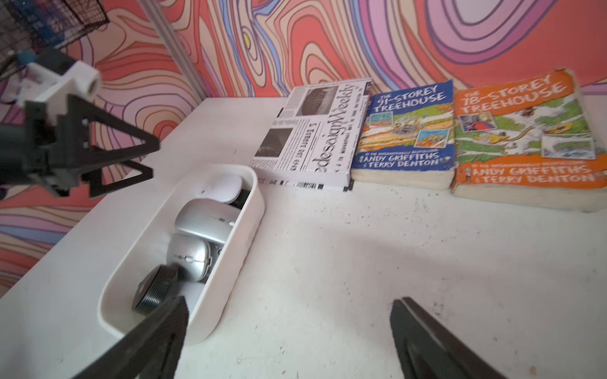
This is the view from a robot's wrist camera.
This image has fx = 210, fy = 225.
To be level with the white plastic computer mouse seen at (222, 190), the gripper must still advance 10 inches.
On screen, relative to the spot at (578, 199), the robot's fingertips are lower.
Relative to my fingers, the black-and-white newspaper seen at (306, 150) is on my right.
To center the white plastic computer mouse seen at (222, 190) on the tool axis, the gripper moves 5 inches left and 3 inches down.
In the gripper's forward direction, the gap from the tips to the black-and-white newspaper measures 11 inches.
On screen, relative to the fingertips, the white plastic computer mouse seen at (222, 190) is higher.
